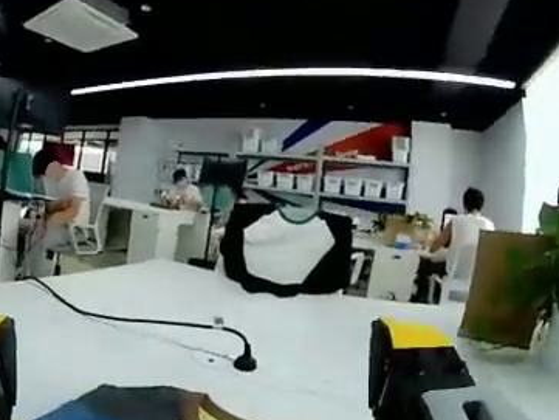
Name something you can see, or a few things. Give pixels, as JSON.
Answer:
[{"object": "black cable", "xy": [171, 323]}]

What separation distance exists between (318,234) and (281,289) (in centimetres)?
26.8

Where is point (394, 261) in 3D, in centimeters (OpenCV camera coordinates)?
(101.5, 45.1, 271.4)

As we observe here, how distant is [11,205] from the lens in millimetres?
1651

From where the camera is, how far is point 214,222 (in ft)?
13.74

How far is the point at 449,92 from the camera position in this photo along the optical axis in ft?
13.99

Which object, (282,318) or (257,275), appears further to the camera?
(257,275)

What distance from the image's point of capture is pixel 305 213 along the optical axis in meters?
1.21

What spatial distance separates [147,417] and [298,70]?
3897 mm

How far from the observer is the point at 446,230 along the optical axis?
2.52m

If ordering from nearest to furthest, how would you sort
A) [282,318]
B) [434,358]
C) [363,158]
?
[434,358]
[282,318]
[363,158]

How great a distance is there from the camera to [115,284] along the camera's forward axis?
74.7 cm

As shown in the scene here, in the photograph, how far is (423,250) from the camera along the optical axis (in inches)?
107.22

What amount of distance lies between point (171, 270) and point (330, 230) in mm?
562

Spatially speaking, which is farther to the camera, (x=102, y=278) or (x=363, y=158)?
(x=363, y=158)

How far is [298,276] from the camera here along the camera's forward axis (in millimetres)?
1093

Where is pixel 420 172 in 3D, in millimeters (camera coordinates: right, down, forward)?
(2250, -510, 4792)

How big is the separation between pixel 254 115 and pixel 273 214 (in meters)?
4.81
